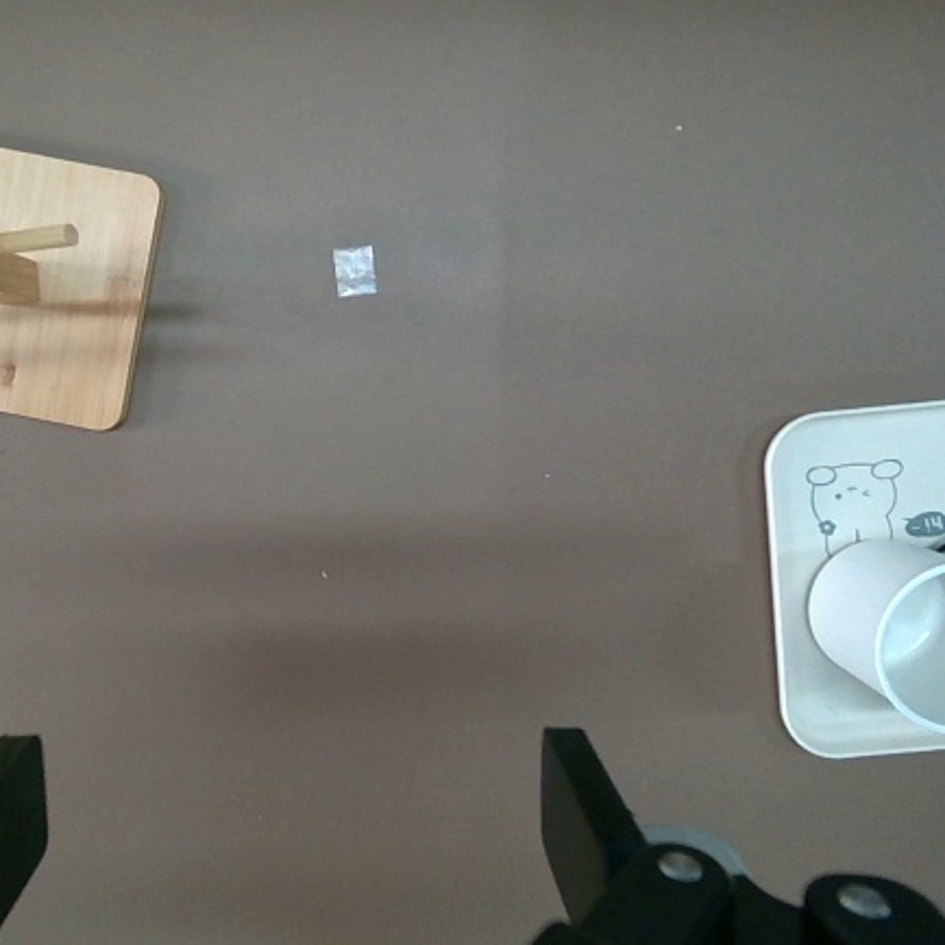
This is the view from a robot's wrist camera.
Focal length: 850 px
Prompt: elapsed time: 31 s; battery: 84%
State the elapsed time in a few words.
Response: 31 seconds

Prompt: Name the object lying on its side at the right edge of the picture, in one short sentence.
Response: It is a white cup.

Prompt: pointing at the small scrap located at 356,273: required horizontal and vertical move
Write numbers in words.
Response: one inch to the right / five inches up

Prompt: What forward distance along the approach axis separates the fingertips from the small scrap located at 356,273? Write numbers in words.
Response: fifteen inches

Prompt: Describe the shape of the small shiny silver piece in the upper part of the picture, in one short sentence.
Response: It is roughly rectangular.

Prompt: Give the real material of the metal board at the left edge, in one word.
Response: Wood

